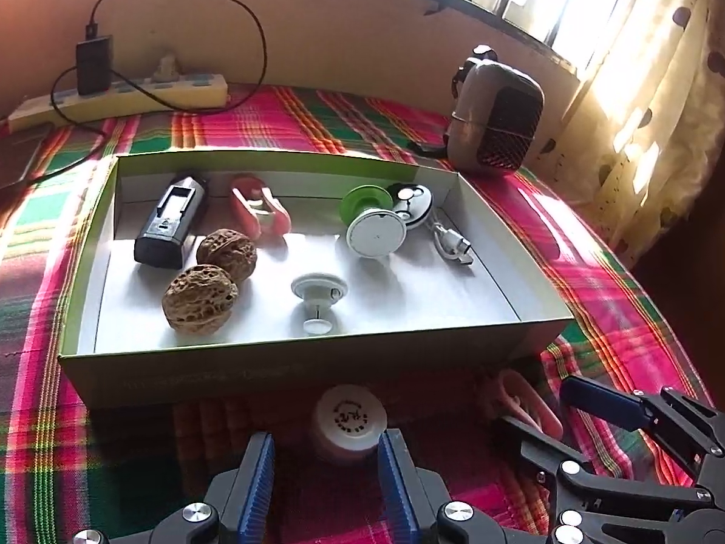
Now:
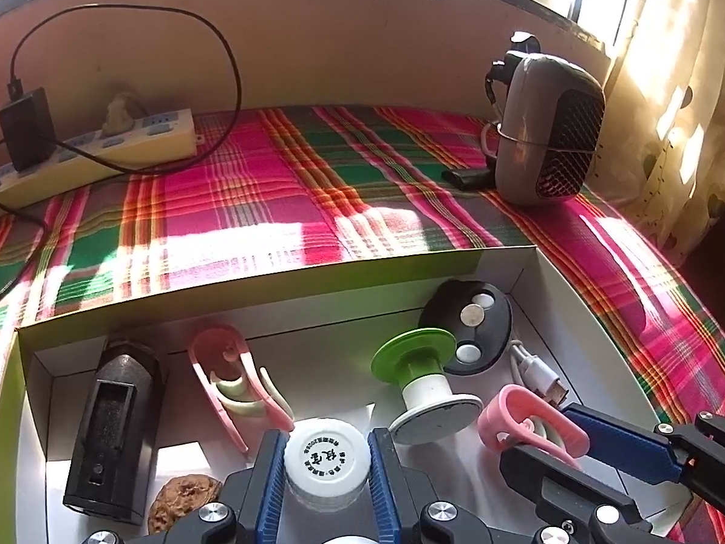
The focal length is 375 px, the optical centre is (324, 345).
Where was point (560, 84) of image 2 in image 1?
[501, 82]
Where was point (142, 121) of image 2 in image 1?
[185, 77]
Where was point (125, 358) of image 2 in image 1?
[189, 179]
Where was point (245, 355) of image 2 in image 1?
[265, 190]
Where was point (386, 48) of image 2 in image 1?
[381, 51]
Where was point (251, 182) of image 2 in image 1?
[267, 127]
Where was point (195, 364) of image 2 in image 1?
[234, 189]
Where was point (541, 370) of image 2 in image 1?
[452, 234]
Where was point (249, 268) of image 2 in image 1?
hidden
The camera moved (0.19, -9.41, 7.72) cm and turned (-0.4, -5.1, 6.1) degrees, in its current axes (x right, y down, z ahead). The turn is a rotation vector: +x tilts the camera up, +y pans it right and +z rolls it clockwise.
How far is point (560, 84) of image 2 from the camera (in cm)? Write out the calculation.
Same point in image 1: (501, 82)
Lens distortion: too large to triangulate
Depth ~ 17.5 cm
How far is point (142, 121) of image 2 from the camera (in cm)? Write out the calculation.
Same point in image 1: (185, 77)
Lens distortion: too large to triangulate
Depth ~ 27.1 cm
